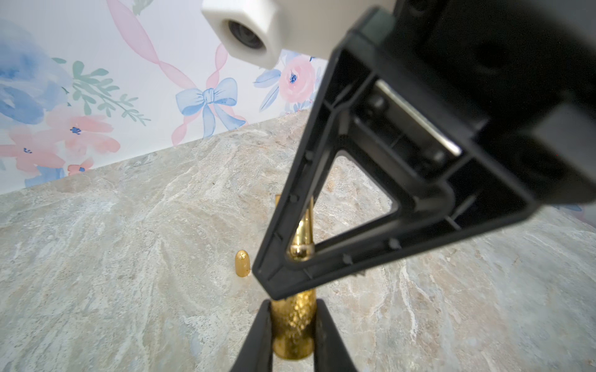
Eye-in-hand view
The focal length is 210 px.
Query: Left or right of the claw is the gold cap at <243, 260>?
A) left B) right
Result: A
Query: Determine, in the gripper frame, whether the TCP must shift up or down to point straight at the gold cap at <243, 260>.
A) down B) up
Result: A
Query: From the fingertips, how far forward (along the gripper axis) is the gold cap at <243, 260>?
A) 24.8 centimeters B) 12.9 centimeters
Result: B
